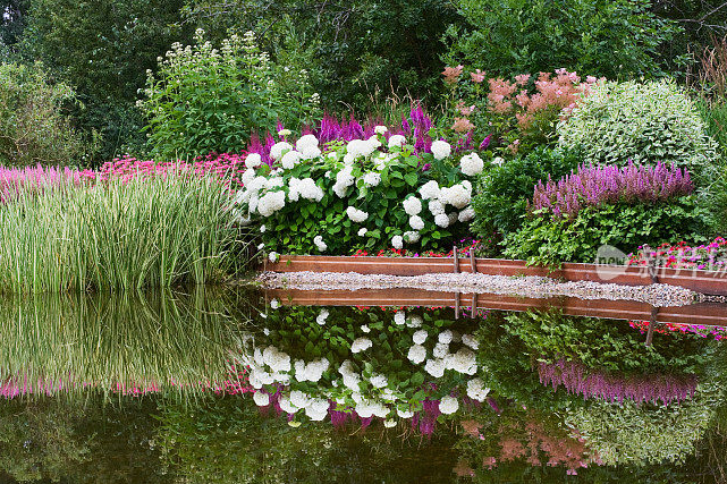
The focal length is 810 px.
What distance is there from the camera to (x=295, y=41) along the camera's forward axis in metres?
13.6

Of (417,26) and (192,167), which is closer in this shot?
(192,167)

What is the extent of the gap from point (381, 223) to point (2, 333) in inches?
157

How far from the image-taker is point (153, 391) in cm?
439

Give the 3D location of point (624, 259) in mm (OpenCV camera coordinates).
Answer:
(2396, 156, 7376)

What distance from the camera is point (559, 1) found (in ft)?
34.1

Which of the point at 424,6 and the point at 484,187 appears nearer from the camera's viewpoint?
the point at 484,187

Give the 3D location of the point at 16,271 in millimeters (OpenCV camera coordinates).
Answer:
(-3370, 289, 8020)

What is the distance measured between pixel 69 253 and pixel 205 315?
6.59 ft

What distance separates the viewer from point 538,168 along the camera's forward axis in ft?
26.4

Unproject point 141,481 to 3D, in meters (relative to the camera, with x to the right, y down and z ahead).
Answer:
(-0.81, 0.88, 2.98)

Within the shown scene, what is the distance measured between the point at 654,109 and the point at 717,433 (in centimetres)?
521

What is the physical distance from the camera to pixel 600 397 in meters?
3.95

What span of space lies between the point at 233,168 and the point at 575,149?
12.4 feet

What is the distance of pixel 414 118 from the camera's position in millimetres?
9594

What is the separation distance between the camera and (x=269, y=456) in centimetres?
320

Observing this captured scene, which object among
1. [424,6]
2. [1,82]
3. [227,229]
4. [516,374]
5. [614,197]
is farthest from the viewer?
[1,82]

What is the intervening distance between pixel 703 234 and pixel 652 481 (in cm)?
527

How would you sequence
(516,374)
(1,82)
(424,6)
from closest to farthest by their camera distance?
(516,374) → (424,6) → (1,82)

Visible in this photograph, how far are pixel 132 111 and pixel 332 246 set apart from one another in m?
15.4

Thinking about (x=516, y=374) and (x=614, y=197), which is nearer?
(x=516, y=374)

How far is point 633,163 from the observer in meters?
7.65

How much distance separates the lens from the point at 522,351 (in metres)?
5.01
